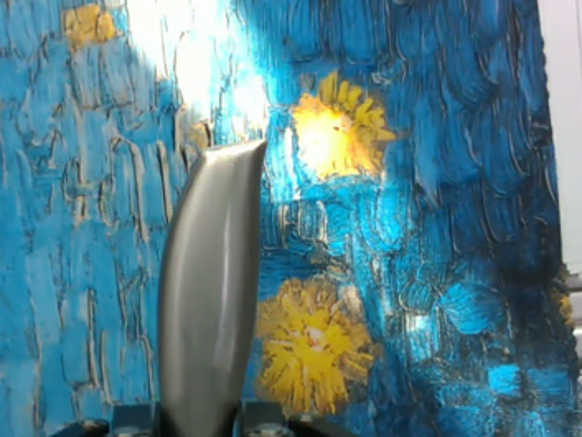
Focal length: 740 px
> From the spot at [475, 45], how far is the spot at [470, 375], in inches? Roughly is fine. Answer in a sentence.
The real-world distance between the spot at [475, 45] and the spot at [470, 375] is approximately 6 inches.
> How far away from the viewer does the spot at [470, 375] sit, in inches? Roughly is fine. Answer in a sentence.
Relative to the camera, the spot at [470, 375] sits at a depth of 14 inches.
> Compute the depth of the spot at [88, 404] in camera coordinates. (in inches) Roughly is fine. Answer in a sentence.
In this image, the depth of the spot at [88, 404] is roughly 14 inches.
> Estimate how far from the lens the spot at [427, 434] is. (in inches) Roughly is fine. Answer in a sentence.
The spot at [427, 434] appears at a camera distance of 14 inches.
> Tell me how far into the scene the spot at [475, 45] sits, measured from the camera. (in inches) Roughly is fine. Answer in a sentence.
The depth of the spot at [475, 45] is 14 inches.
